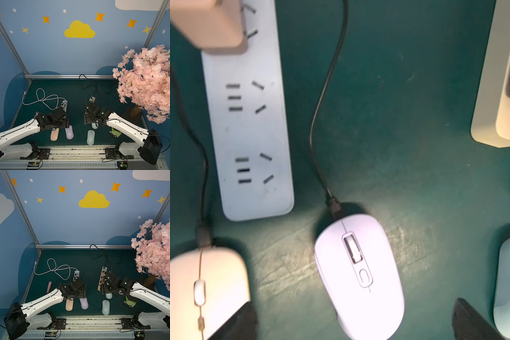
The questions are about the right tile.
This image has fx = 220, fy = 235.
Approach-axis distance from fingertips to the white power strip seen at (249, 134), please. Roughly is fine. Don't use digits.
seven centimetres
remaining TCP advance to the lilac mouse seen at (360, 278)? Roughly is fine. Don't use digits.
five centimetres
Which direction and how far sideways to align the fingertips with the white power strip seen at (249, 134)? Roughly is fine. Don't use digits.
left seven centimetres
